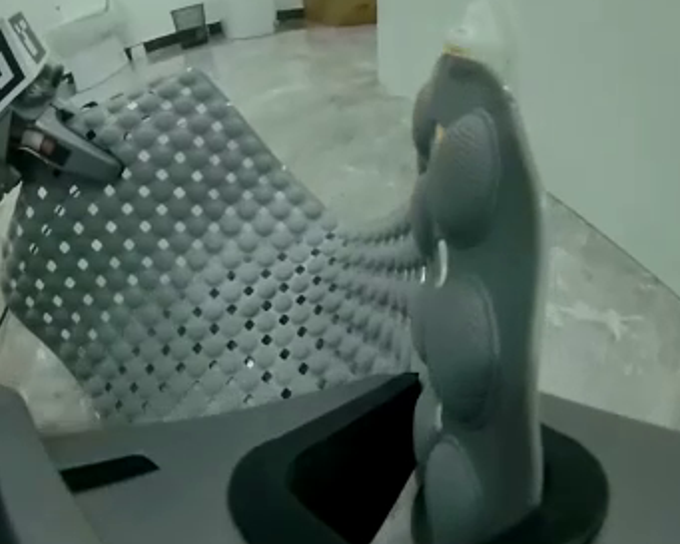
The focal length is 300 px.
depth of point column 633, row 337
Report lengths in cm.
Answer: 24.5 centimeters
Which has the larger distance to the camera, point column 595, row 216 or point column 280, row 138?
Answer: point column 280, row 138
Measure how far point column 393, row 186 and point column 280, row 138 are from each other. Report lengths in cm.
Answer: 30.0 centimeters
